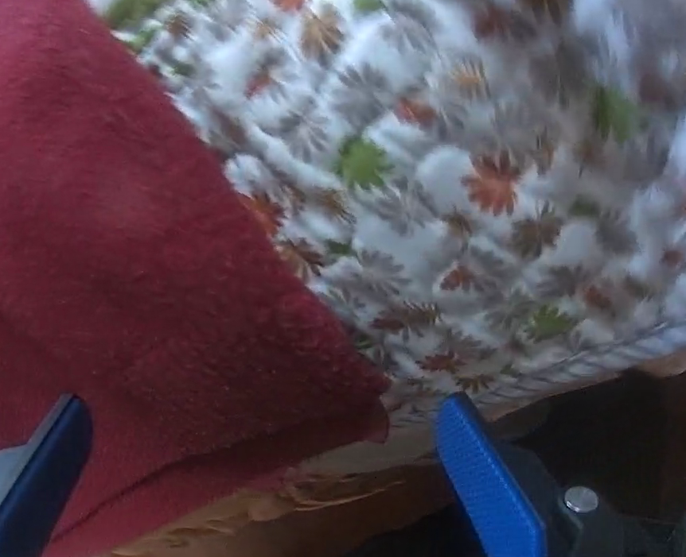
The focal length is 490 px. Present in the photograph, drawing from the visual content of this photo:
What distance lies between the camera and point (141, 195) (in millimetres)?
133

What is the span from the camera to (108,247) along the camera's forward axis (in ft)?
0.460

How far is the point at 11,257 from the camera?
0.147 m

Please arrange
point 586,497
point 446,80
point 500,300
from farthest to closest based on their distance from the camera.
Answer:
point 500,300
point 446,80
point 586,497

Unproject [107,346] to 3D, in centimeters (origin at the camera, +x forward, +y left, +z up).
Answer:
(16.3, 8.6, -2.6)

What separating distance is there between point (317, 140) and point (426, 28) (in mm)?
40

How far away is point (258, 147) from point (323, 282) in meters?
0.043

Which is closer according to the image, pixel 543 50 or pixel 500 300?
pixel 543 50

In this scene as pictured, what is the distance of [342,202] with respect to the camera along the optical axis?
0.125 m

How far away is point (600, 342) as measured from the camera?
13.0cm

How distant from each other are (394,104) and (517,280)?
0.181 ft

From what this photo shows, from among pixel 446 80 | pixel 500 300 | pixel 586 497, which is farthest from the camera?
pixel 500 300

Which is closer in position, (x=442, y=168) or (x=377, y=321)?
(x=442, y=168)

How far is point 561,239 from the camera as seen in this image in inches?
4.48

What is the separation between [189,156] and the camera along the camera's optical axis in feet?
0.419

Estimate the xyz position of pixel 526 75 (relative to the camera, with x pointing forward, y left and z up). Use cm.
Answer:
(9.7, -4.2, 4.4)

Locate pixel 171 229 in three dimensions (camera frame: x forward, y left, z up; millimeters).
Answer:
(135, 50, 14)

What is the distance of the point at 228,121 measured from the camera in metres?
0.129

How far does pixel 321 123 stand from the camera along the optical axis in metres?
0.118

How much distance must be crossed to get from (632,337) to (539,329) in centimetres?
2.9

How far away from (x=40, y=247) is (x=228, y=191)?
0.074 meters

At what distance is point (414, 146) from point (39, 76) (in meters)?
0.119
